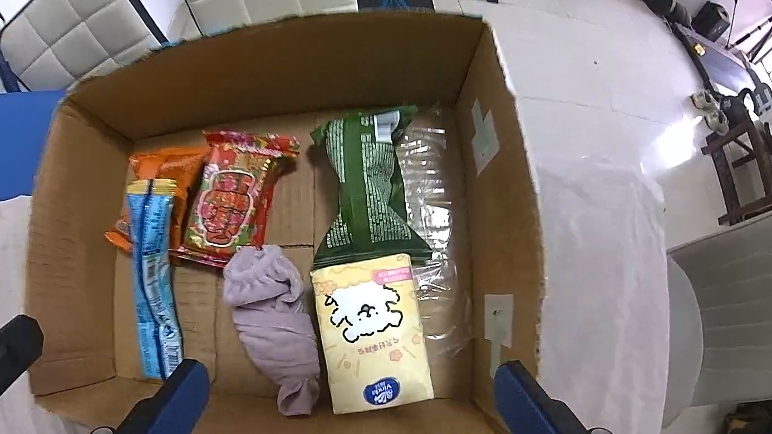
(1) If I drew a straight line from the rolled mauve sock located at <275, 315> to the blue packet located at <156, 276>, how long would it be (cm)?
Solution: Approximately 10.5 cm
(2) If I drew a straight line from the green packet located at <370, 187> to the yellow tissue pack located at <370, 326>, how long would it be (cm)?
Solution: Approximately 8.3 cm
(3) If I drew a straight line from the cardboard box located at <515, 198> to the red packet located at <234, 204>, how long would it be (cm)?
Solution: Approximately 18.6 cm
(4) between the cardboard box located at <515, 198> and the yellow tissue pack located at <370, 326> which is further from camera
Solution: The yellow tissue pack
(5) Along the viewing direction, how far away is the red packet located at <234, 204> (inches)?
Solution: Approximately 9.4 in
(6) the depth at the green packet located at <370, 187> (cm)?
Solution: Approximately 20.6 cm
